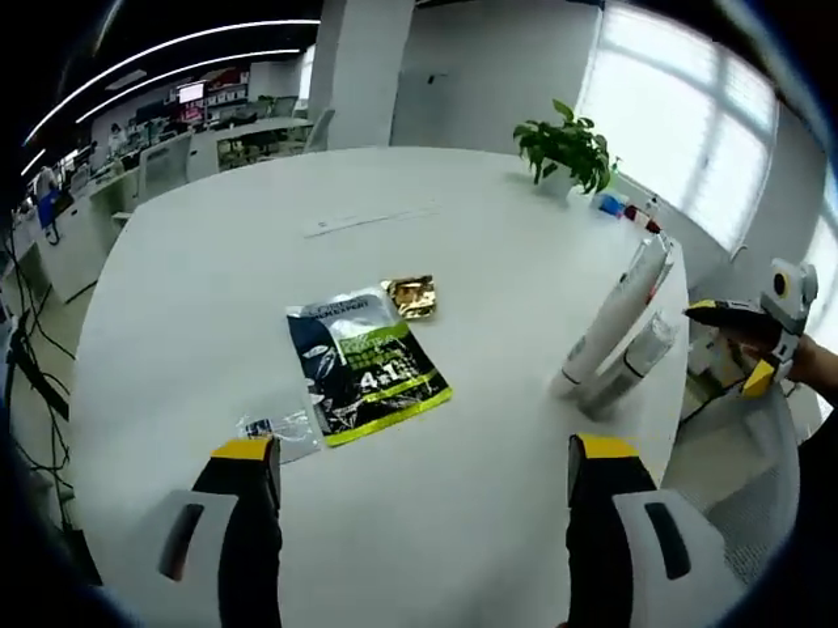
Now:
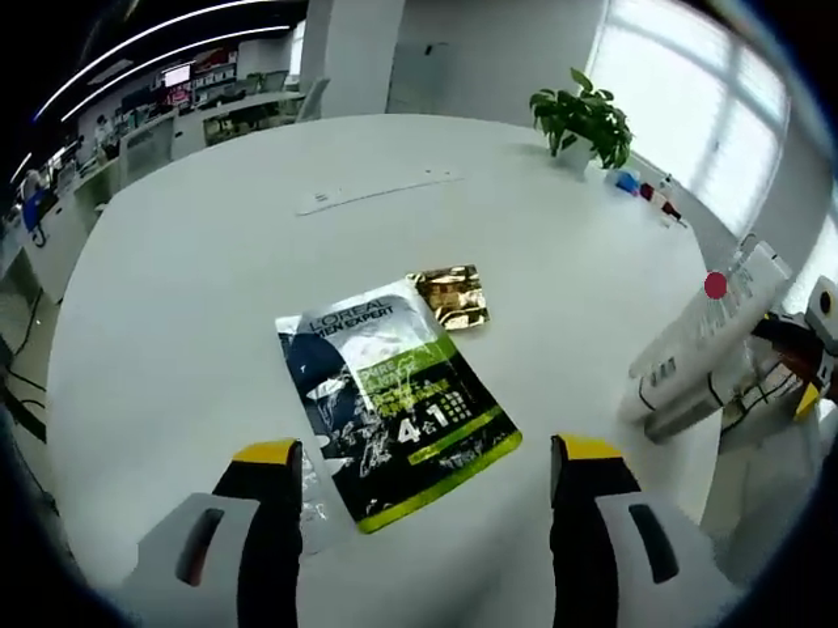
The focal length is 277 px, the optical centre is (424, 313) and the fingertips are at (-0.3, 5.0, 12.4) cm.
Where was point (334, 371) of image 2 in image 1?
[323, 340]
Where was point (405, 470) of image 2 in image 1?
[363, 405]
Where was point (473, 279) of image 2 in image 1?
[429, 284]
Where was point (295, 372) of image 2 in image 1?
[296, 340]
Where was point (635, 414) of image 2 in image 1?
[563, 389]
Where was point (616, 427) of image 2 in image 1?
[547, 402]
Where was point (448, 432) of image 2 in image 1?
[397, 383]
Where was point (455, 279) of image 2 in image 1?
[414, 284]
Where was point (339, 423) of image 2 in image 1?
[323, 372]
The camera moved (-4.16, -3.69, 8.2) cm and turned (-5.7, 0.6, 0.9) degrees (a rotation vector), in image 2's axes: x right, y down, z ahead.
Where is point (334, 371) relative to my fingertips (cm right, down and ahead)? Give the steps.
In image 1: (323, 340)
Lens distortion: small
Corrected for the turn = (323, 340) rotated by (5.7, -0.6, -0.9) degrees = (320, 314)
Parallax in y = 314 - 371 = -57 px
Pixels from centre = 314 - 313 = 1 px
Depth = (focal length · move down - pixels from centre · move ahead) / parallax = (277 · (-3.69) - 1 · 8.2) / (-57) = (-1022.13 - 8.2) / (-57) = -1030.33 / (-57) = 18.1 cm
Right of the camera ≈ -6.2 cm
Down from the camera ≈ 4.0 cm
From the fingertips = (right, down, depth) - fingertips = (-6.2, 4.0, 18.1) - (-0.3, 5.0, 12.4) = (-5.9, -1.0, 5.7) cm
Between the fingers? no
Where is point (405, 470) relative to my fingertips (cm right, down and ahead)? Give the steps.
In image 1: (363, 405)
Lens distortion: too large to triangulate
Depth ≈ 14.6 cm
Right of the camera ≈ -1.2 cm
Down from the camera ≈ 9.4 cm
From the fingertips = (right, down, depth) - fingertips = (-1.2, 9.4, 14.6) - (-0.3, 5.0, 12.4) = (-0.9, 4.4, 2.2) cm
Between the fingers? no
